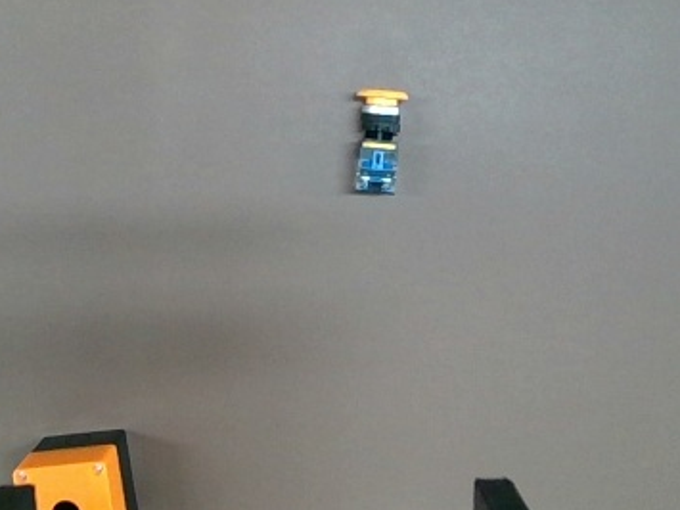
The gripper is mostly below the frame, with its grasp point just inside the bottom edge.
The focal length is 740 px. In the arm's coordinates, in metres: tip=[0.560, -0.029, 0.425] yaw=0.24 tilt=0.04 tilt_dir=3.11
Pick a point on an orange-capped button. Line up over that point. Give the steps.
Orange-capped button: pixel (378, 140)
Where the gripper would land: (306, 244)
Error right in the picture ~ 0.054 m
Error up in the picture ~ 0.081 m
Picture right, in the arm's axes = (cos(yaw), sin(yaw)) = (cos(0.24), sin(0.24)) = (0.971, 0.238)
Picture up, in the arm's axes = (-sin(yaw), cos(yaw)) = (-0.238, 0.971)
Move = error right * picture right + error up * picture up = 0.054 * (0.971, 0.238) + 0.081 * (-0.238, 0.971) = (0.033, 0.092) m
New position = tip + move = (0.560, -0.029) + (0.033, 0.092) = (0.593, 0.063) m
Distance to move = sqrt(0.033**2 + 0.092**2) = 0.098 m
Lined up before the move (within 0.02 m)? 0.098 >= 0.02, so no
